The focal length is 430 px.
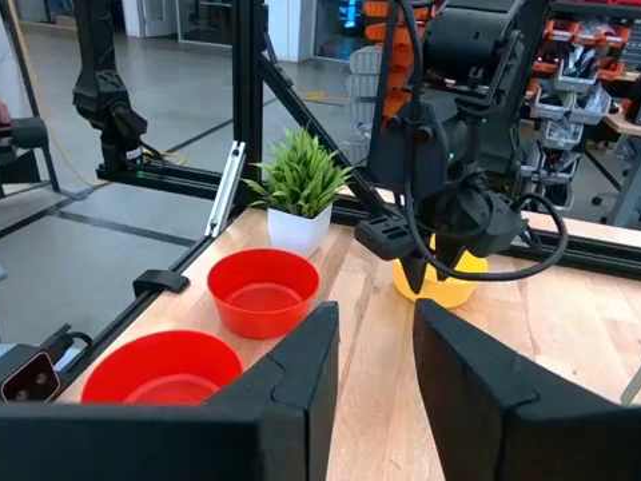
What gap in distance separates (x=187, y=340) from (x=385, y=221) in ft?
0.69

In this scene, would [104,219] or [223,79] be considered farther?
[223,79]

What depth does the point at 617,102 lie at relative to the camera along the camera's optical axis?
200.6 cm

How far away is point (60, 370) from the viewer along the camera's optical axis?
1.251ft

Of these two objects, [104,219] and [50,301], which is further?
[104,219]

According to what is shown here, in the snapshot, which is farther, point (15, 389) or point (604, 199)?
point (604, 199)

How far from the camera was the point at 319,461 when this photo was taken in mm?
71

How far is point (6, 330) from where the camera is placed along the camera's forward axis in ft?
4.91

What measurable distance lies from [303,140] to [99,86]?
0.34 m

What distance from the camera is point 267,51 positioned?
0.59 meters

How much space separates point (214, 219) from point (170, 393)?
0.995 feet

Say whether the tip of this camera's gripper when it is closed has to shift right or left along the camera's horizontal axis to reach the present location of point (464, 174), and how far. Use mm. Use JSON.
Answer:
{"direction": "right", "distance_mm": 118}

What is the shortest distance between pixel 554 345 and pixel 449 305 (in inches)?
4.70

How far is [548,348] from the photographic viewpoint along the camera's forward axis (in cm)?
46.4

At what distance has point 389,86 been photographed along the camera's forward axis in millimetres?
2389

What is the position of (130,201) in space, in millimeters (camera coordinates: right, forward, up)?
(-1044, 2399, 216)

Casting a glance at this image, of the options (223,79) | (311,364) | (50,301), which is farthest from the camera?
(223,79)

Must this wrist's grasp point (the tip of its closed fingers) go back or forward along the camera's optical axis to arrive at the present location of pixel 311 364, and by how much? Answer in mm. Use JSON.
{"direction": "back", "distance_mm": 37}

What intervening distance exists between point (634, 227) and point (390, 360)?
114.40 inches

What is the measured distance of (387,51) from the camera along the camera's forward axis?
228.9 centimetres

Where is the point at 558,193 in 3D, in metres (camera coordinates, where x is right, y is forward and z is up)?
(1.169, 2.088, 0.232)

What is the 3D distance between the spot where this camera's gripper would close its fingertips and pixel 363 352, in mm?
346

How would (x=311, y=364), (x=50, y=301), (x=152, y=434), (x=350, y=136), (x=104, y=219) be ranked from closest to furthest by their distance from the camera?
1. (x=152, y=434)
2. (x=311, y=364)
3. (x=50, y=301)
4. (x=104, y=219)
5. (x=350, y=136)

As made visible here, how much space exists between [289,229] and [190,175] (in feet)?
0.93

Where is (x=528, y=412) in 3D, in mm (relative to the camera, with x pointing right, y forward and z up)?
(27, 56, -23)

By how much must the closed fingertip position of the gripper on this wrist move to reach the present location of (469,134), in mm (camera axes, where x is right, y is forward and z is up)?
(116, 263, 111)

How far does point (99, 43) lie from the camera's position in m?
0.62
